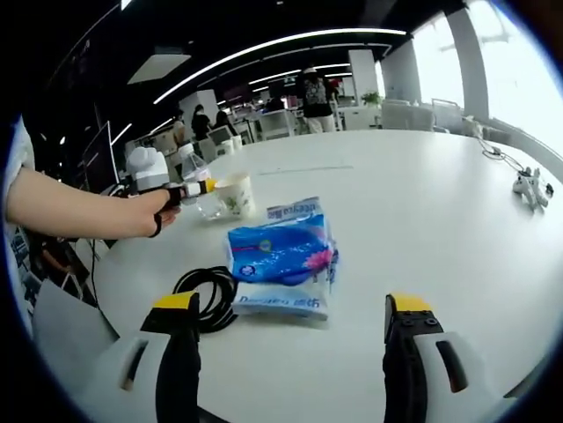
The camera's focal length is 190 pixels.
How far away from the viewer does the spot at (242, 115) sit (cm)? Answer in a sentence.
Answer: Its depth is about 317.9 cm.
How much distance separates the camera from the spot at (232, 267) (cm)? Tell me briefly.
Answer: Around 22.1 cm.
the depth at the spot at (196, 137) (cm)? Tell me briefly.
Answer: About 296.3 cm from the camera.
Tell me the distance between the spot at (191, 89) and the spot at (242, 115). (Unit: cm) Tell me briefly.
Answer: Roughly 310.6 cm.
